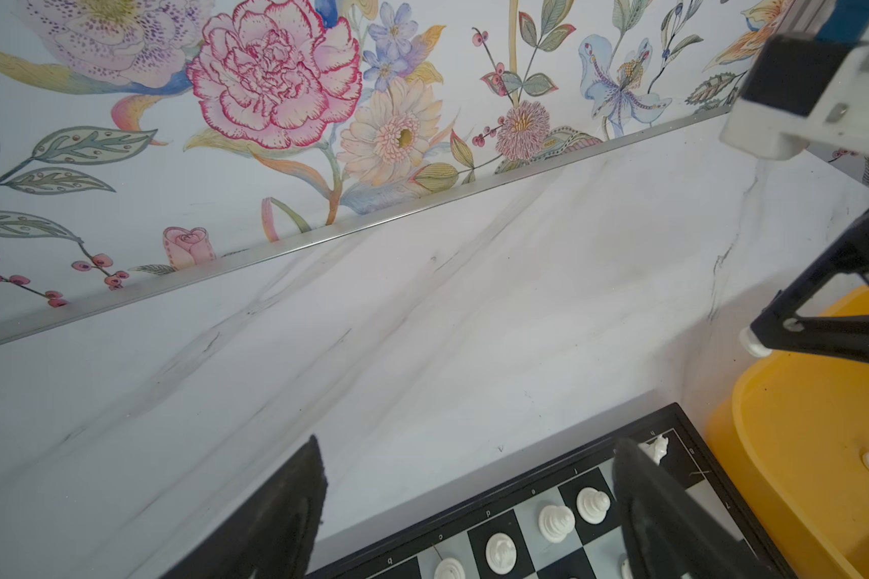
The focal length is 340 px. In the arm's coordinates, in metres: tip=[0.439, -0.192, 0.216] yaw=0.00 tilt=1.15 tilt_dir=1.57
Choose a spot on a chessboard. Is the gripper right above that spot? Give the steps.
Chessboard: at (455, 533)
Where the gripper would land: (466, 524)
Offset right in the picture: about -0.007 m
Offset up in the picture: about -0.005 m
Picture right, in the arm's axes = (cos(yaw), sin(yaw)) = (cos(0.00), sin(0.00)) = (1.000, 0.000)
Picture up, in the arm's axes = (-sin(yaw), cos(yaw)) = (0.000, 1.000)
Move = offset right * picture right + offset up * picture up = -0.007 * (1.000, 0.000) + (-0.005) * (0.000, 1.000) = (-0.007, -0.005) m
Target = tip + move = (0.439, -0.192) + (-0.007, -0.005) = (0.432, -0.197) m
Distance to move = sqrt((-0.007)^2 + (-0.005)^2) = 0.009 m
Lined up (within 0.02 m)? 0.009 < 0.02, so yes
